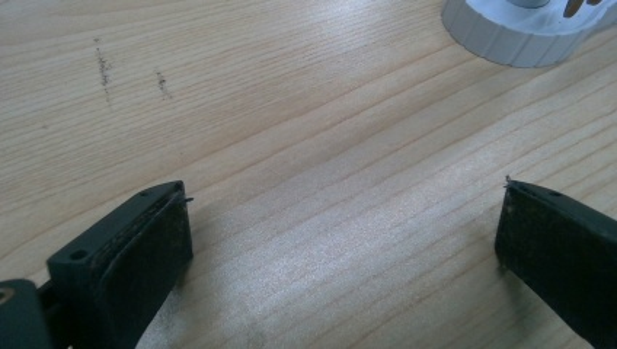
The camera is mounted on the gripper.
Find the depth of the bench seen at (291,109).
119 mm
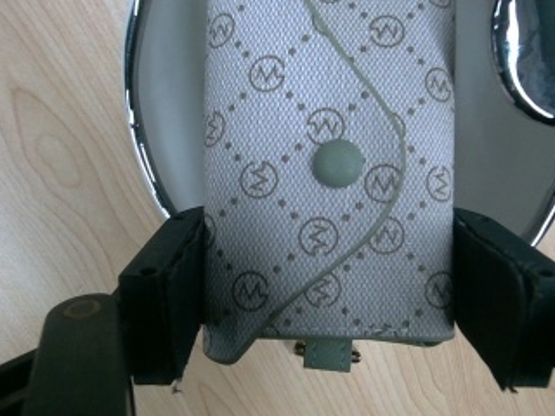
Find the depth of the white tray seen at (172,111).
114 mm
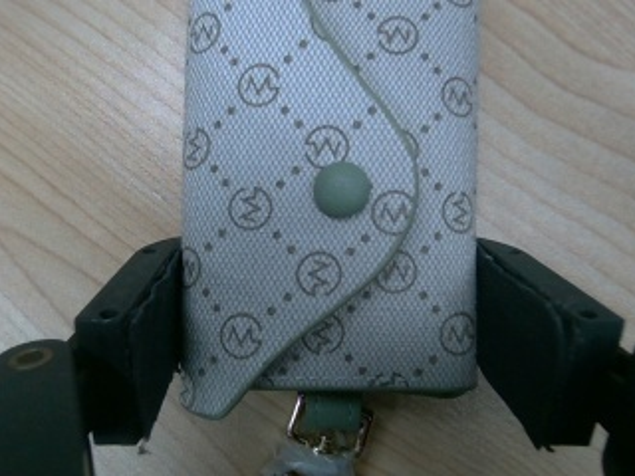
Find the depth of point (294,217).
71 mm
